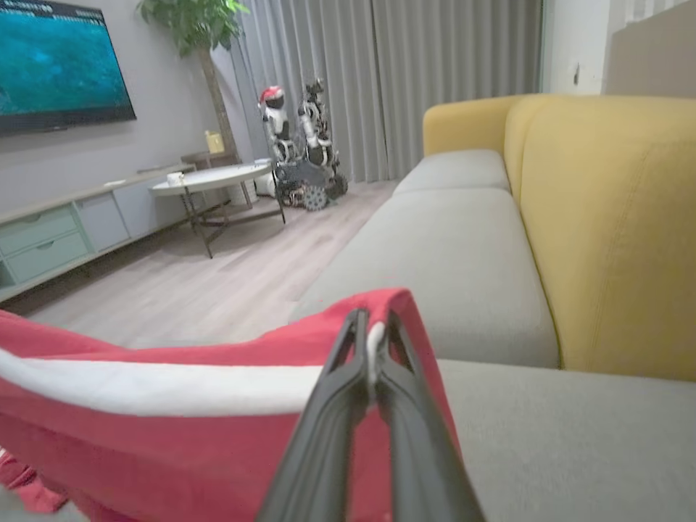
Q1. The surface at column 44, row 375 is how far from the camera? Answer in metres.
A1. 0.14 m

Q2. The surface at column 324, row 32 is how far from the camera? Answer in metres.
A2. 3.55 m

Q3. The surface at column 670, row 346 is how far from the camera? Answer in metres.
A3. 0.48 m

Q4. The surface at column 331, row 97 is how far from the camera? Answer in metres.
A4. 3.75 m

Q5. The surface at column 441, row 331 is how far from the camera? Answer in metres.
A5. 0.66 m

Q6. The surface at column 109, row 27 is how far from the camera? Answer in metres.
A6. 2.65 m

Q7. i need the depth for the surface at column 249, row 195
Answer in metres.
A7. 3.54 m

